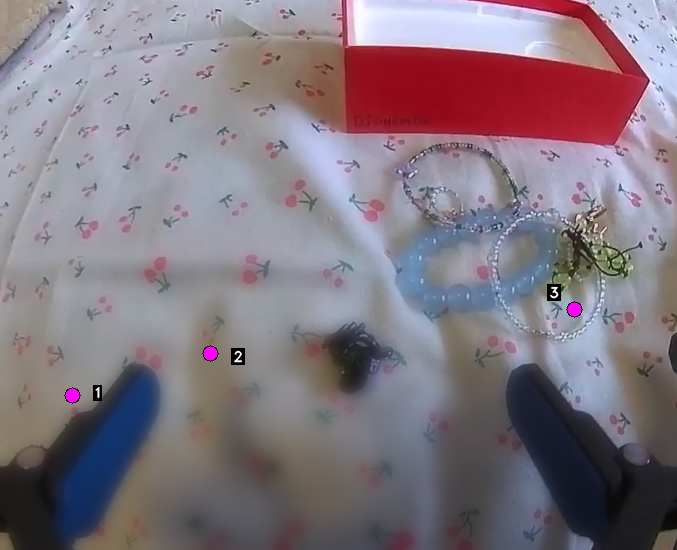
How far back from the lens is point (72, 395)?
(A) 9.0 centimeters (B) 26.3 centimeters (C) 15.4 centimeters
C
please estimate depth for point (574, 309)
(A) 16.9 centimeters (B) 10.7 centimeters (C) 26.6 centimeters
A
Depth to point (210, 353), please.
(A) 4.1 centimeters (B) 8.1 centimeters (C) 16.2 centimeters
C
